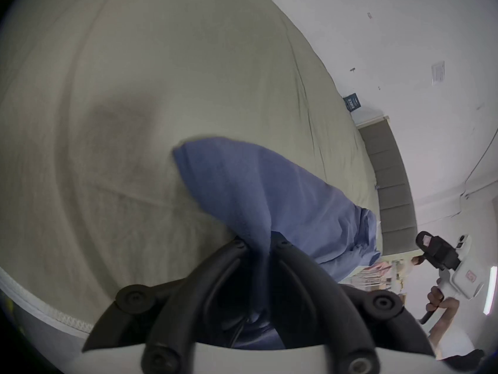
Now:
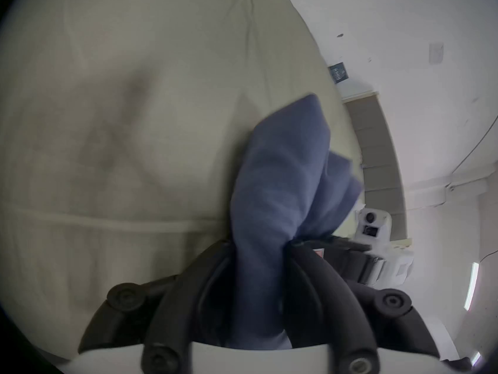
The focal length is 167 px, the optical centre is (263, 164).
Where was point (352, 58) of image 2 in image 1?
[363, 88]
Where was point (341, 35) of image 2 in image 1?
[353, 69]
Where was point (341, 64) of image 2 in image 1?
[354, 95]
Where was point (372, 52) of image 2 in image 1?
[380, 80]
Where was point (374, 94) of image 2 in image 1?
[385, 119]
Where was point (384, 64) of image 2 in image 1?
[391, 89]
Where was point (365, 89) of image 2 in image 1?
[376, 114]
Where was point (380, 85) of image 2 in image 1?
[389, 110]
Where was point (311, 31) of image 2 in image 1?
[326, 68]
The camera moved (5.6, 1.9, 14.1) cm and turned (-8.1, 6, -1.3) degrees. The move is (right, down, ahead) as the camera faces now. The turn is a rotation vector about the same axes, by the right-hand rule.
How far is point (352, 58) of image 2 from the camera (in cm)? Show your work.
Same point in image 1: (363, 88)
Lens distortion: too large to triangulate
Depth ≈ 93.8 cm
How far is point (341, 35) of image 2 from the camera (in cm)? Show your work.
Same point in image 1: (353, 69)
Lens distortion: too large to triangulate
Depth ≈ 79.7 cm
